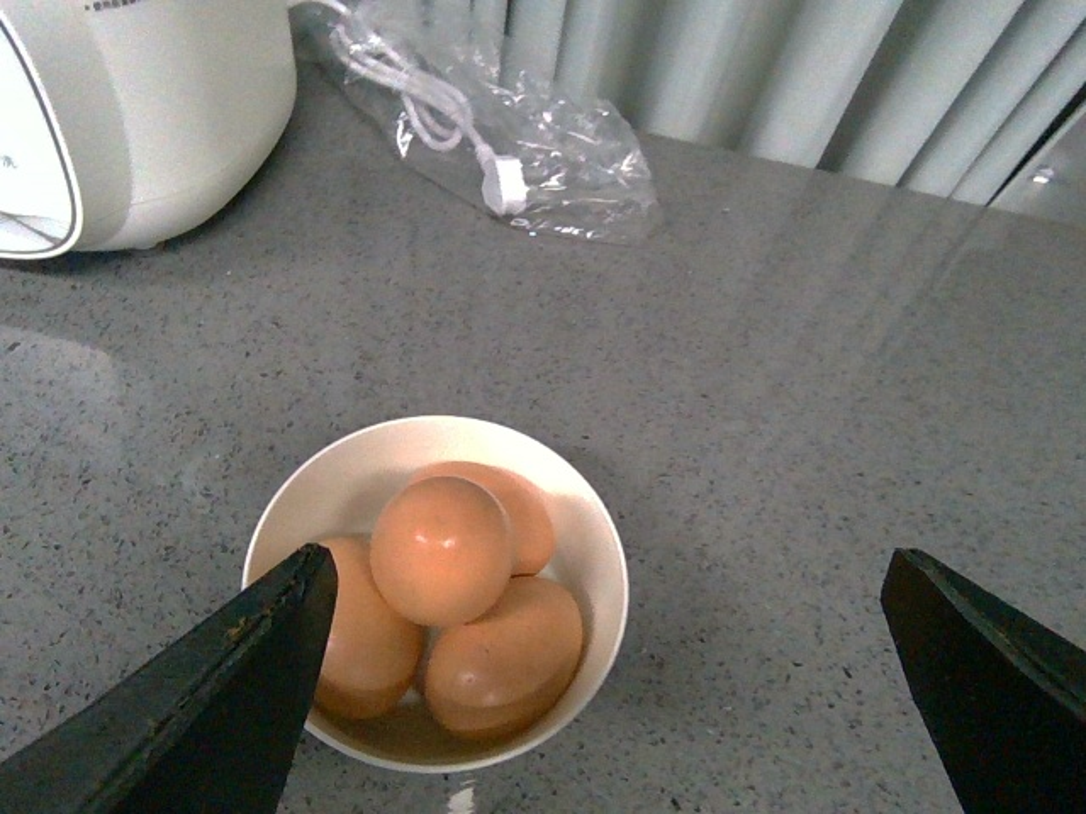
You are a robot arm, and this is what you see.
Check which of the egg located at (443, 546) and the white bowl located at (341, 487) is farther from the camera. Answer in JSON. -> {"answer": "white bowl"}
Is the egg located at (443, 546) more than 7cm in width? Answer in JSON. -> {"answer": false}
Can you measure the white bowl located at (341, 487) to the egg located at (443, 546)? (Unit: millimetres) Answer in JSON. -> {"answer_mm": 69}
